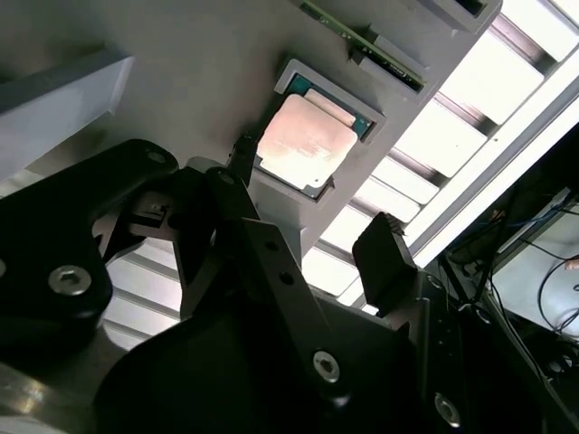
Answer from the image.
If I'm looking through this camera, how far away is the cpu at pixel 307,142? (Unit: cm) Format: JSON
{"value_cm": 18.6}

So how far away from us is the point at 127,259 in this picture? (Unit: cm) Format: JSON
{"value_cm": 25.9}

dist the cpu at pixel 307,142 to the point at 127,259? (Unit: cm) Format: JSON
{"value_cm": 16.1}

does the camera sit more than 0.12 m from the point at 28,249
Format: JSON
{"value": false}

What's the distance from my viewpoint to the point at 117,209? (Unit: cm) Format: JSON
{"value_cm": 8.6}

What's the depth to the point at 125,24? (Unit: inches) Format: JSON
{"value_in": 6.7}

